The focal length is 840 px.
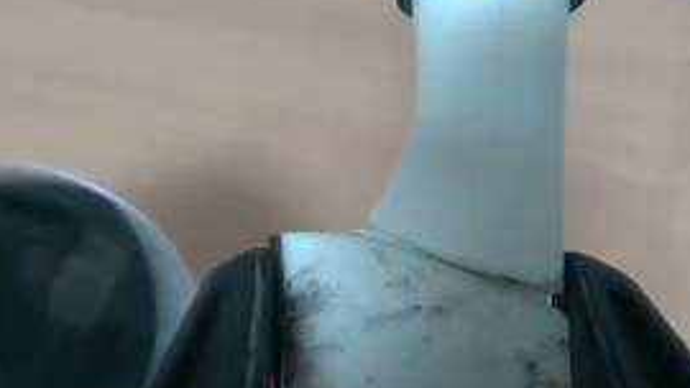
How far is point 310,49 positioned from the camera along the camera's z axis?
2.156 feet

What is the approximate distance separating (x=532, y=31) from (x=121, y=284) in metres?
0.183

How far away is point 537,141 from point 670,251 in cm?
41.3

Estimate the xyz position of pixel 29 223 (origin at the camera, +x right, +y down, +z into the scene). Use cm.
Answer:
(-10.7, 1.0, 28.7)

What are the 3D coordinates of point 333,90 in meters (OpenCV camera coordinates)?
(-0.009, -0.074, 0.625)

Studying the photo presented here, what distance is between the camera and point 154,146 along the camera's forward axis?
0.610m

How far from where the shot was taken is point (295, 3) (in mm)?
698

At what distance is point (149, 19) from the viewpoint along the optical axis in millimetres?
710

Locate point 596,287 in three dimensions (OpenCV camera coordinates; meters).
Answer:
(0.034, 0.013, 0.114)

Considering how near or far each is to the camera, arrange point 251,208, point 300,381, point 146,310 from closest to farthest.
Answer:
point 300,381
point 146,310
point 251,208

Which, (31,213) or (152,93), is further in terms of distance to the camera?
(152,93)

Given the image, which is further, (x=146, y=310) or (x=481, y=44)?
(x=146, y=310)

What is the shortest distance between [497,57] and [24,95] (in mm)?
607

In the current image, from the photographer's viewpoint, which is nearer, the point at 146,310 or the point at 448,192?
the point at 448,192

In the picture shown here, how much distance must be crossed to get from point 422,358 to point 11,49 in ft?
2.201

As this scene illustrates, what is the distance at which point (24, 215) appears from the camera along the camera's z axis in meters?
0.287

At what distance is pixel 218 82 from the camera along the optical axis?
2.118 ft

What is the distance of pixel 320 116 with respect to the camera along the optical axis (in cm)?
60.8

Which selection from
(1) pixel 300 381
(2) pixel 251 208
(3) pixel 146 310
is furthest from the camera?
(2) pixel 251 208

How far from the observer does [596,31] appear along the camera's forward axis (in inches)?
24.25

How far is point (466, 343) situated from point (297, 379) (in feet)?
0.079

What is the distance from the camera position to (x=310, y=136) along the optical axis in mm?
595

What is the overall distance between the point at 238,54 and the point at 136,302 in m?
0.425
